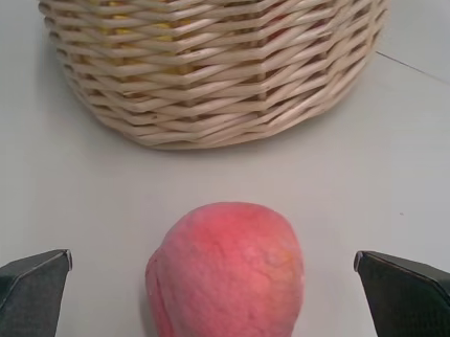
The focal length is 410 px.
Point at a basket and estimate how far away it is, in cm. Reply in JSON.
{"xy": [180, 61], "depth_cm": 18.6}
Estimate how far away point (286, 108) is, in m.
0.213
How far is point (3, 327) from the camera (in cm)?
6.6
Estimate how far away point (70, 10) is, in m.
0.199
